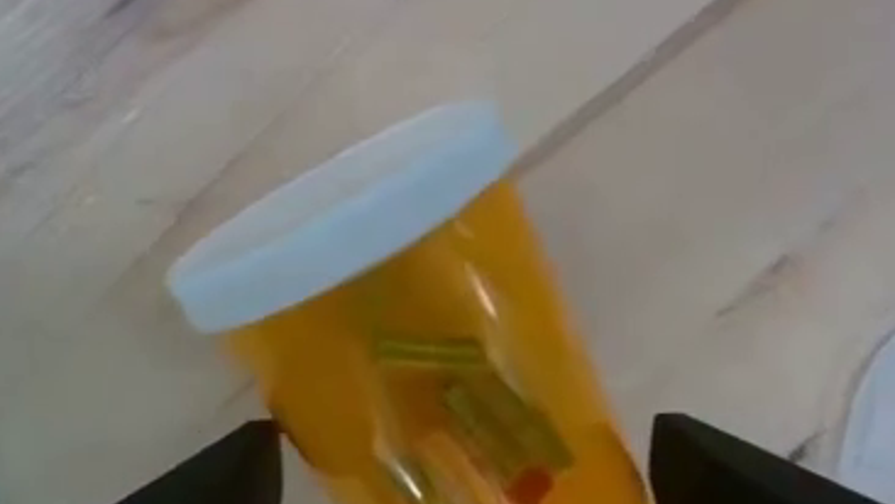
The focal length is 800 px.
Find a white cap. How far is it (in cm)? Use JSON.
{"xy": [363, 206], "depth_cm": 7.9}
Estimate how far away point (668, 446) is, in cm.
10.0
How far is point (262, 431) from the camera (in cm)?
10.1
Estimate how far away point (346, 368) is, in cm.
8.9
